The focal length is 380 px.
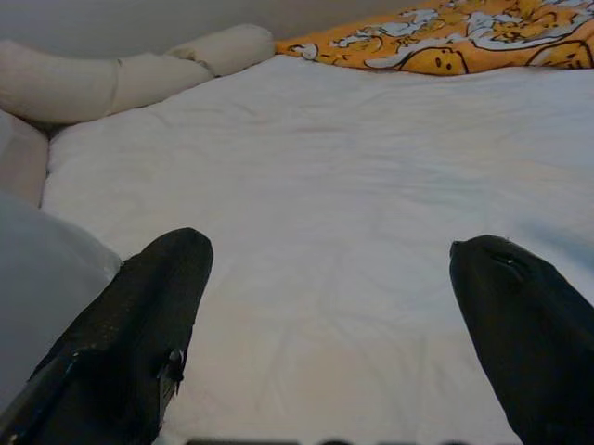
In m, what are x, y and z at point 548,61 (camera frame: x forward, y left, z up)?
(0.707, -0.465, 0.303)

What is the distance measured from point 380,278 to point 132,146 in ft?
2.119

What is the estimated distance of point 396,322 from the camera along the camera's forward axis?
1.068ft

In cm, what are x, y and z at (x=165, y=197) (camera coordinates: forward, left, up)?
(58.9, 20.8, 4.0)

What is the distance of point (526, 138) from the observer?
0.535 meters

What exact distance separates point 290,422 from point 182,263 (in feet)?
0.760

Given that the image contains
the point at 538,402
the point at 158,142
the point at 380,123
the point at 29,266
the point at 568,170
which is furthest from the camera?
the point at 158,142

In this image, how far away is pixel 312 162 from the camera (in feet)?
1.939

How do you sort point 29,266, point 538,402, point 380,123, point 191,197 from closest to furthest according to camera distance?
1. point 538,402
2. point 29,266
3. point 191,197
4. point 380,123

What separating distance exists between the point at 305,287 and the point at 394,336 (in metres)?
0.099

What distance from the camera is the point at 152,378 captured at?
6.7cm

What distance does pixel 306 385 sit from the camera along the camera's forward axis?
0.291 m

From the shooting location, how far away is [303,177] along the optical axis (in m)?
0.558

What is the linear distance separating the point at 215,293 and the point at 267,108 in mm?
552

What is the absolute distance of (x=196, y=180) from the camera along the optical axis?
61.5 cm

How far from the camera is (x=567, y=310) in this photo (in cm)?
6.6

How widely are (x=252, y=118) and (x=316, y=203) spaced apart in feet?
1.270

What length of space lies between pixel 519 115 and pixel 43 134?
1018 mm

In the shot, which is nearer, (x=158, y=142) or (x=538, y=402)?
(x=538, y=402)

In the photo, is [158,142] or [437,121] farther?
[158,142]

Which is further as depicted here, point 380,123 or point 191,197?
point 380,123

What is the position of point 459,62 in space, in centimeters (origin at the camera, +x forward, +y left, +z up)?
(78.8, -33.4, 33.5)

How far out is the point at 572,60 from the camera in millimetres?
688
